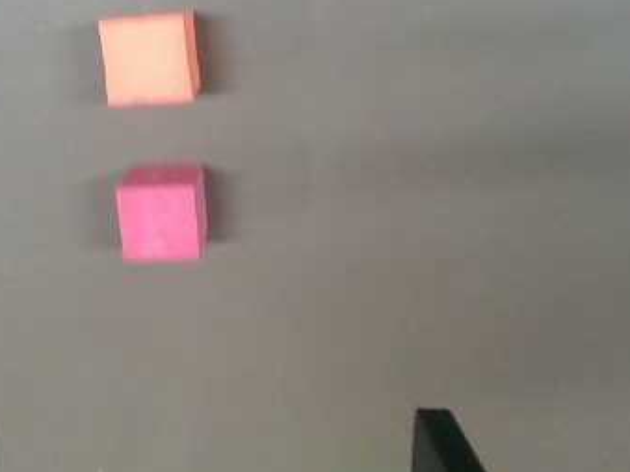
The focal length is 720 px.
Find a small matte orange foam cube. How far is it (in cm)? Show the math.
Position in the image: (149, 49)
Opposite edges: (105, 64), (196, 56)
Apparent size = sqrt((196 - 105)**2 + (64 - 56)**2) = 91 px
True size ~ 6.5 cm
Depth = focal length * true size / apparent size = 720 * 6.5 / 91 = 51.4 cm
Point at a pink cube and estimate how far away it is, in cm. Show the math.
Position in the image: (160, 196)
Opposite edges: (161, 164), (161, 259)
Apparent size = 259 - 164 = 95 px
True size ~ 7.7 cm
Depth = focal length * true size / apparent size = 720 * 7.7 / 95 = 58.4 cm
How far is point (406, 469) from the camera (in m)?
0.67
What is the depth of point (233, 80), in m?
0.57
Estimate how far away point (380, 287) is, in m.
0.62
